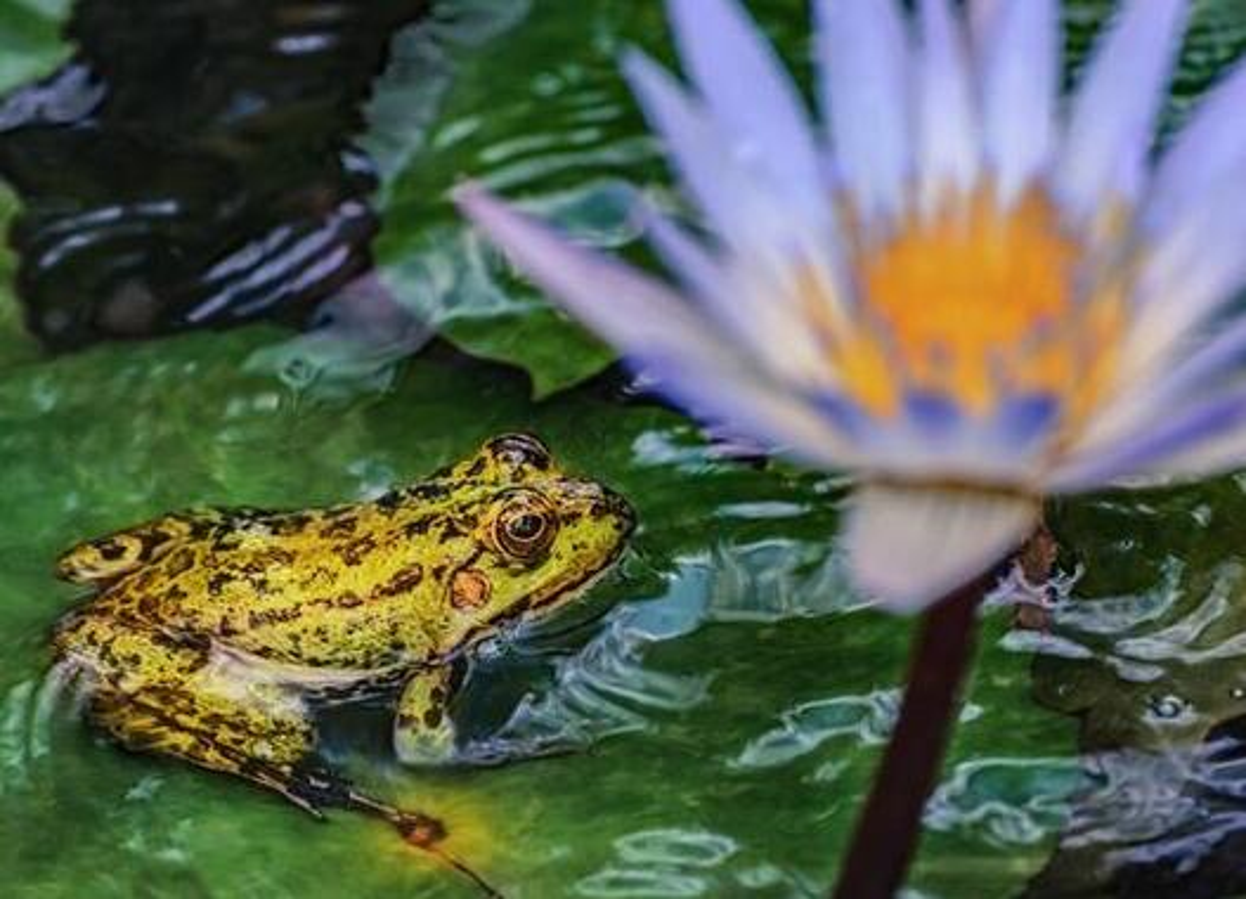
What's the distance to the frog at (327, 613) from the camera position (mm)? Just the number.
452
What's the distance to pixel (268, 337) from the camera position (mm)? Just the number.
493
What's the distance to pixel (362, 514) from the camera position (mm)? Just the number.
452
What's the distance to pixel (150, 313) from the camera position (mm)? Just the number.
512
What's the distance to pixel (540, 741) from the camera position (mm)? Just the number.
428
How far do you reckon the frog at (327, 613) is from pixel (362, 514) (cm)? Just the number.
1.3
